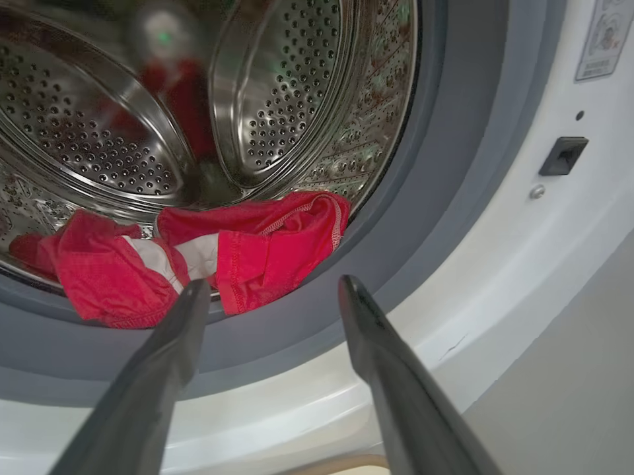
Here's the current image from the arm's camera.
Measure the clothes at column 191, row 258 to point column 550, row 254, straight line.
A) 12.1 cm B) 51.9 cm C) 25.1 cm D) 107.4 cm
C)
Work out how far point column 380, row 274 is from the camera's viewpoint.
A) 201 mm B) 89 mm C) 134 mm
A)
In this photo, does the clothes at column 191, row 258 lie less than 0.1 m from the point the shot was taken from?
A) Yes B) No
B)
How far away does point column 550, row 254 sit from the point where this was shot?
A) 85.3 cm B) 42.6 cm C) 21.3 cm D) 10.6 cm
C)
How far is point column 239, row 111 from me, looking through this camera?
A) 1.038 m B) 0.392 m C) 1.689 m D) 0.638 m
B)
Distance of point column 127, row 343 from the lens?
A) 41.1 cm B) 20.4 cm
B)
